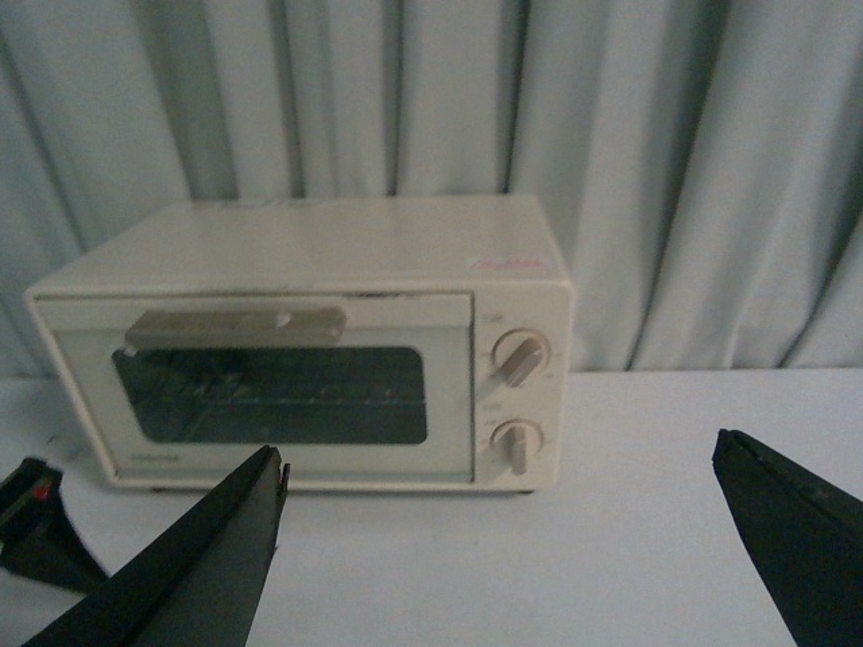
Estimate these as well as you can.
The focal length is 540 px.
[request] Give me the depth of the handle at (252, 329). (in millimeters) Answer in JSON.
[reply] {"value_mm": 324}
